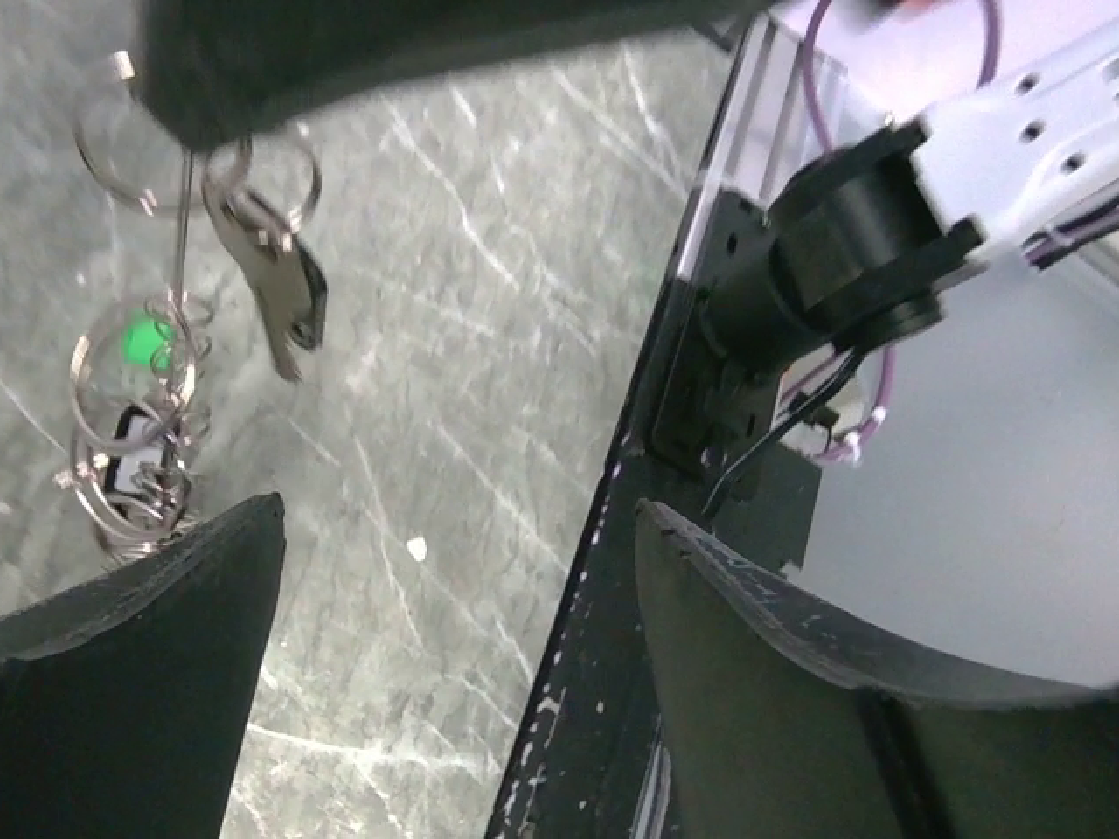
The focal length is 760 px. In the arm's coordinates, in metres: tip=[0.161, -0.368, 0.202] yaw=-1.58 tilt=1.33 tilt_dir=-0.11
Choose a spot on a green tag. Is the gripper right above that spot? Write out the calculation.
Green tag: pixel (149, 332)
Where the gripper would land: (301, 636)
Error right in the picture ≈ -0.078 m
Error up in the picture ≈ 0.118 m
Picture right, in the arm's axes = (cos(yaw), sin(yaw)) = (cos(-1.58), sin(-1.58)) = (-0.009, -1.000)
Picture up, in the arm's axes = (-sin(yaw), cos(yaw)) = (1.000, -0.009)
Move = error right × picture right + error up × picture up = -0.078 × (-0.009, -1.000) + 0.118 × (1.000, -0.009) = (0.119, 0.077) m
Goal = tip + move = (0.161, -0.368) + (0.119, 0.077) = (0.280, -0.291) m
Length of the move = √(0.119² + 0.077²) = 0.142 m
Lined up (within 0.02 m)? 0.142 ≥ 0.02, so no
